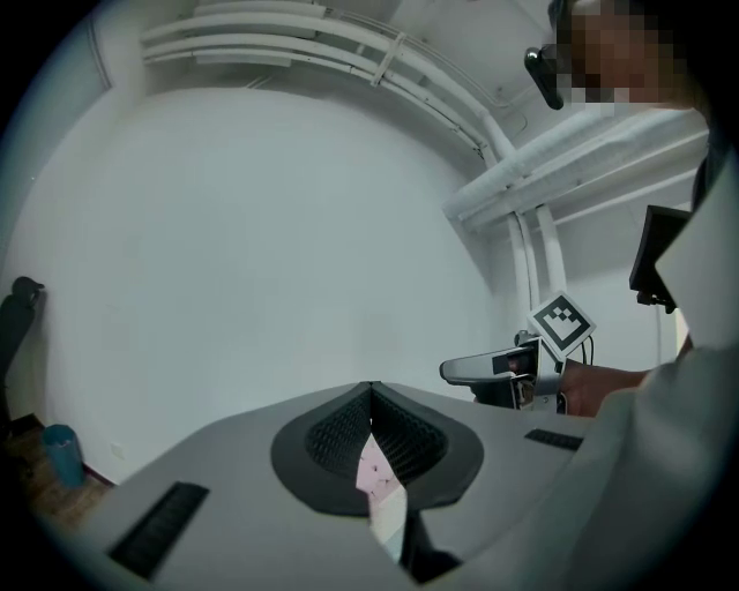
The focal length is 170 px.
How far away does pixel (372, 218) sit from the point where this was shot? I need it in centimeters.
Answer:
I'd say 77.4 cm.
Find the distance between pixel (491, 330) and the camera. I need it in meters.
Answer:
Its depth is about 1.041 m.
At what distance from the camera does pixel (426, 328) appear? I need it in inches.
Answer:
Depth: 32.0 in.
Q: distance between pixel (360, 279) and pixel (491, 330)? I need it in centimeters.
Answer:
That's roughly 97.7 cm.
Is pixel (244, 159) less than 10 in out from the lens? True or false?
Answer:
false
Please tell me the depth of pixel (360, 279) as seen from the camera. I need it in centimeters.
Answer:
Depth: 71.0 cm.
